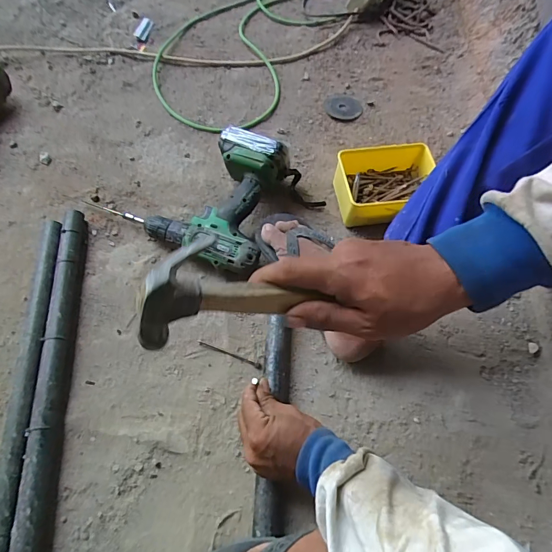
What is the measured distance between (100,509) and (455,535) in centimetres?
40.4

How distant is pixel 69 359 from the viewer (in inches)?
21.14

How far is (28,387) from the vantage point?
0.51m

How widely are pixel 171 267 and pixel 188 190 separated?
46.7 cm

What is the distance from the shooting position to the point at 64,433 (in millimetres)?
503

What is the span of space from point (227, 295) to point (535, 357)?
1.606 ft

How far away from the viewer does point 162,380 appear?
53.9 centimetres

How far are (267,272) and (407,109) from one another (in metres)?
0.66

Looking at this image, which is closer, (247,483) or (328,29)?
(247,483)

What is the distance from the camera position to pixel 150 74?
2.718 feet

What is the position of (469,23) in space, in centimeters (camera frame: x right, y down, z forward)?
(42.1, -54.9, 84.2)

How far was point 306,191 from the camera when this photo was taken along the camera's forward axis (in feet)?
2.26

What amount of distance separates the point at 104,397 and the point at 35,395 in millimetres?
82

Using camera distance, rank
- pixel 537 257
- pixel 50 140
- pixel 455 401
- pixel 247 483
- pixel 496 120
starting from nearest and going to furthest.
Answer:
pixel 537 257, pixel 496 120, pixel 247 483, pixel 455 401, pixel 50 140

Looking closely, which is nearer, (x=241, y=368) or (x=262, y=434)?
(x=262, y=434)

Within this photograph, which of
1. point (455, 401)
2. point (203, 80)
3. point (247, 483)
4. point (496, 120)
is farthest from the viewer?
point (203, 80)

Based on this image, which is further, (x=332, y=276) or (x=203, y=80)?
(x=203, y=80)

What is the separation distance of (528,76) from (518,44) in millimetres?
432

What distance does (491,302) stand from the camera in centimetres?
28.8

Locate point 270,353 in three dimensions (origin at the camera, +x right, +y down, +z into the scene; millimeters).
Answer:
(-7, 106, 525)

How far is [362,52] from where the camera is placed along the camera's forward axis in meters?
0.86

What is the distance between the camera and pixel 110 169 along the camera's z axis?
0.72m

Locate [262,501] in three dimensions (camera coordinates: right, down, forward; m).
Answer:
(-0.016, 0.261, 0.447)
